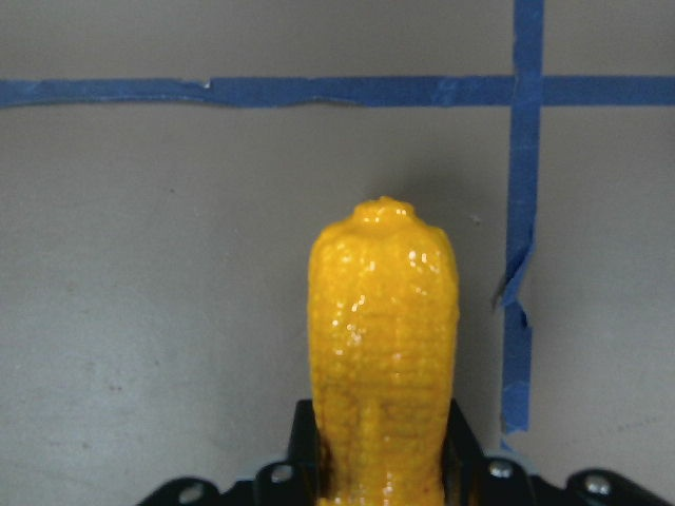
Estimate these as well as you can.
Operator: At which pixel can you see the corn, and how far away, in inches? Don't guess: give "missing" if it isn't shown.
Robot: (382, 337), 5.0 inches
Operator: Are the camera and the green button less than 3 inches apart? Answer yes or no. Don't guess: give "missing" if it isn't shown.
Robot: missing
Operator: what's the real distance the surface at (348, 311) to the surface at (387, 268)
Reply in plain English.
Robot: About 0.6 inches apart.
Operator: What depth would a depth sensor at the camera report for the surface at (455, 326)? Reply in plain English.
Robot: That's 5.4 inches.
